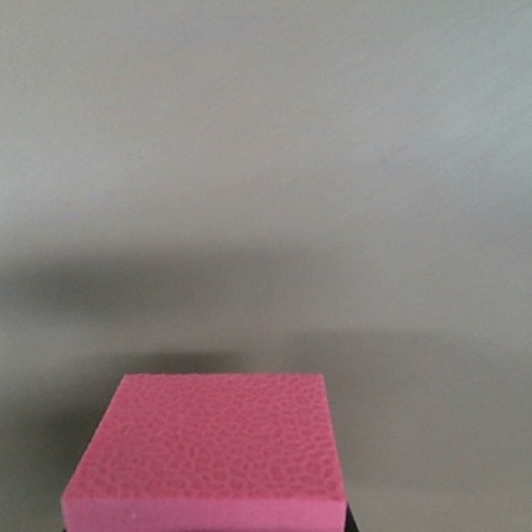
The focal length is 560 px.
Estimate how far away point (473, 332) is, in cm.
24.0
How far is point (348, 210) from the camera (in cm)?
23.5
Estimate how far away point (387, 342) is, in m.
0.244
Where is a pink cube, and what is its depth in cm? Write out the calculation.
Position in the image: (204, 496)
Edge pixels: (63, 510), (345, 510)
Apparent size = 345 - 63 = 282 px
Physical size: about 5.9 cm
Depth = focal length * physical size / apparent size = 560 * 5.9 / 282 = 11.7 cm
